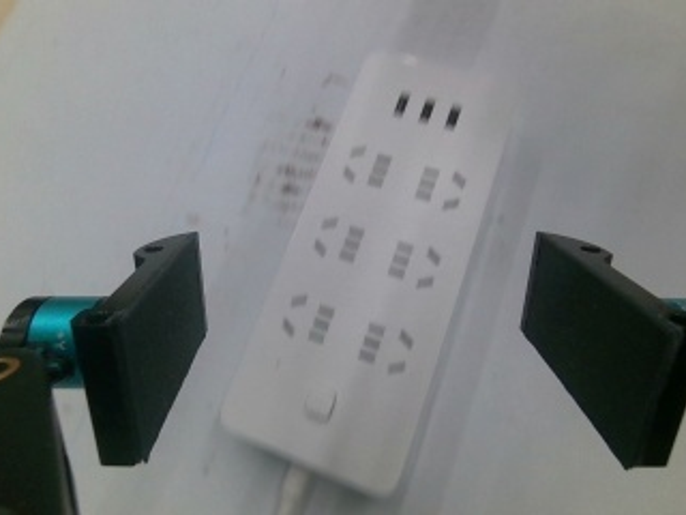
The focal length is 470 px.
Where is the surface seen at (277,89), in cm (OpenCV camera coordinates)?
(-4.2, -10.7, 29.5)

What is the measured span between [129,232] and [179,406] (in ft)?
0.36

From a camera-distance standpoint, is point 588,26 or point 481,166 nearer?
point 481,166

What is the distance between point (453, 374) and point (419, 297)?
0.05 m

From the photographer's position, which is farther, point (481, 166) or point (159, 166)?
point (159, 166)

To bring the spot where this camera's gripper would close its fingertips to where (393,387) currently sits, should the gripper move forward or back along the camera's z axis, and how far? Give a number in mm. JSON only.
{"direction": "forward", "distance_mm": 95}

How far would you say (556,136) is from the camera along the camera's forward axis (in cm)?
26.7

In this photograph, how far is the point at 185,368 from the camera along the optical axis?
98 millimetres

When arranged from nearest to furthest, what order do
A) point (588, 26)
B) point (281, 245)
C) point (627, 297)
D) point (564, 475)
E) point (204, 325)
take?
1. point (627, 297)
2. point (204, 325)
3. point (564, 475)
4. point (281, 245)
5. point (588, 26)

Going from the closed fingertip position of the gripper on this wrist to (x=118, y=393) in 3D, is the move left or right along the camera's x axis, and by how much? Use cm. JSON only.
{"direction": "left", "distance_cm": 4.1}

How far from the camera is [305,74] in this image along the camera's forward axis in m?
0.30

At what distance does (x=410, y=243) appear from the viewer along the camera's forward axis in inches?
8.95

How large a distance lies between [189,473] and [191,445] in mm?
13

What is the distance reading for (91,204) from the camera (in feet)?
0.94

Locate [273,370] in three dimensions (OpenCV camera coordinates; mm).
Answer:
(-33, 52, 215)

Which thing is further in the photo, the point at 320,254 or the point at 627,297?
the point at 320,254

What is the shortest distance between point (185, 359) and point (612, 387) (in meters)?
0.08

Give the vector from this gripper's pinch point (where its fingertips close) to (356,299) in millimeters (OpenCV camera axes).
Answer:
(1, 12, 108)

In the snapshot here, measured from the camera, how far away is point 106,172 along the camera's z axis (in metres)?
0.29

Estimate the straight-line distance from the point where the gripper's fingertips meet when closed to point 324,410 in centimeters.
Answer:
11.2

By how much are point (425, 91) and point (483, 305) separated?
118 millimetres

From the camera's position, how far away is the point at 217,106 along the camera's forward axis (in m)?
0.30

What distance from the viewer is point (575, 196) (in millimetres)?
256

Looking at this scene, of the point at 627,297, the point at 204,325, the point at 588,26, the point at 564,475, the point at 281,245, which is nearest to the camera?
the point at 627,297

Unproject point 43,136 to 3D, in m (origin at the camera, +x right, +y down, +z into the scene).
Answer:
(-0.202, -0.082, 0.304)

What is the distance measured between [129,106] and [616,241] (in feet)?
1.00

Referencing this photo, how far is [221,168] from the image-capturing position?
283 mm
